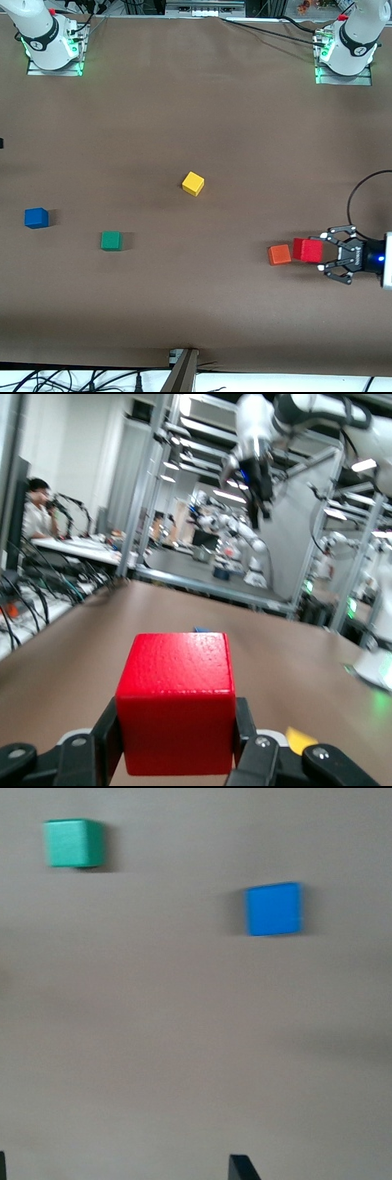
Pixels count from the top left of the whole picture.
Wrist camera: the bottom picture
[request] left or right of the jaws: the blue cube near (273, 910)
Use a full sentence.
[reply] With respect to the fingers, the blue cube near (273, 910) is located on the right.
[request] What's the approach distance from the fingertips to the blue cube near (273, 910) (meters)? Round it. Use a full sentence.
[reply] The forward distance from the fingertips along the tool axis to the blue cube near (273, 910) is 0.25 m.
